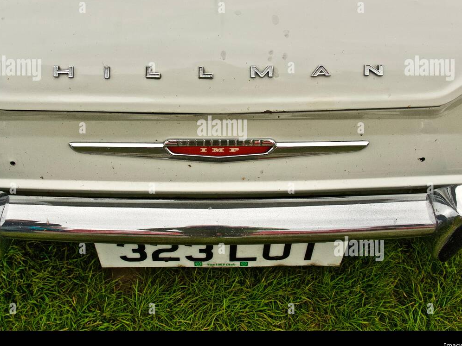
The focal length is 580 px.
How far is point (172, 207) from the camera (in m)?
1.092
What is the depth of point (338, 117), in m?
1.077
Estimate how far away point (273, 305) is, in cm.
140.0
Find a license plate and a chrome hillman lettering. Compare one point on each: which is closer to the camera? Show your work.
License plate: at (219, 255), depth ≈ 120.8 cm
Chrome hillman lettering: at (204, 75), depth ≈ 103.2 cm
Comparison: 103.2 < 120.8
Closer to the camera: chrome hillman lettering
